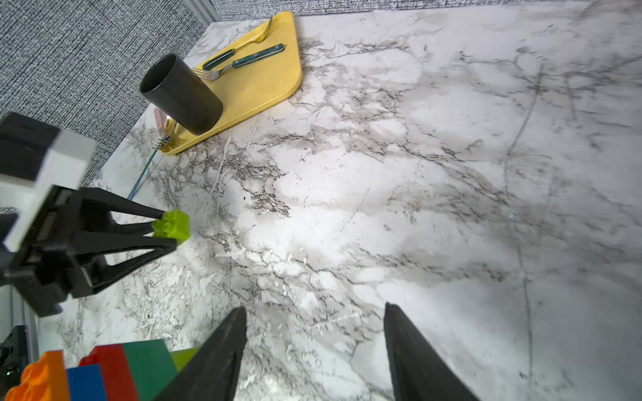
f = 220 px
Which way should a virtual pan shift the view, left or right, so that the black mug drifts toward the centre?
1. right
2. left
=> 2.
Suppose the image were accidentally flipped top-to-bottom. On which side of centre would the black mug then be, right or left?
1. left
2. right
=> 1.
